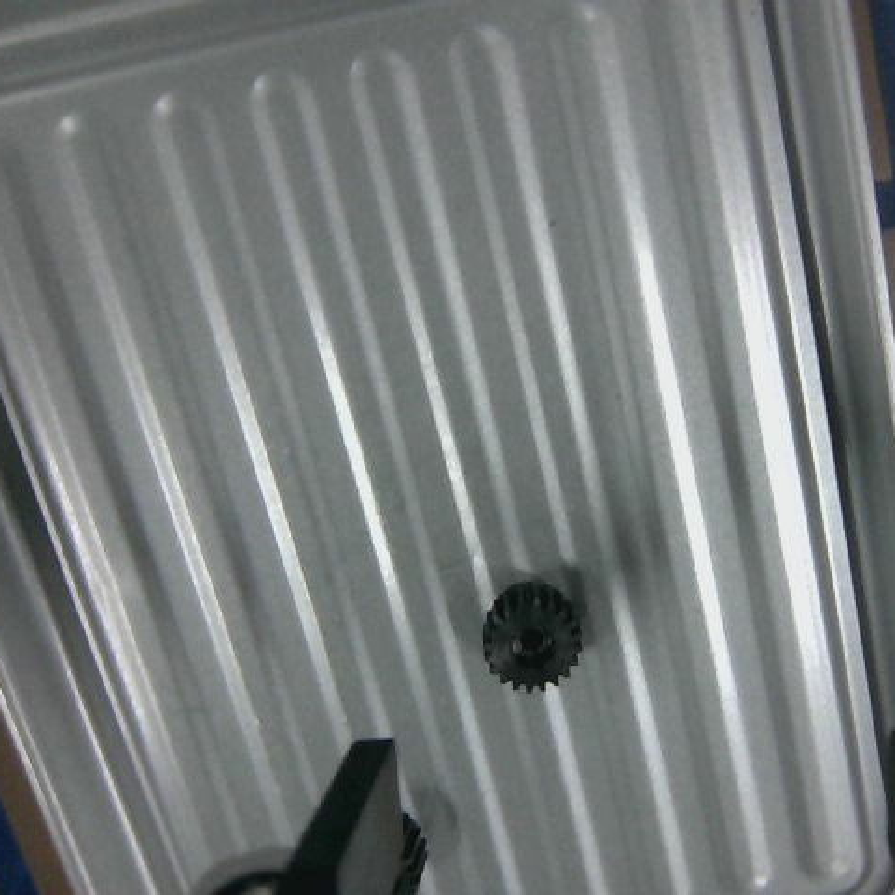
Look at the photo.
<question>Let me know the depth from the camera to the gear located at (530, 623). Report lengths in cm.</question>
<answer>18.8 cm.</answer>
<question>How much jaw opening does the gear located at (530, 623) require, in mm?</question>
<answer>21 mm.</answer>
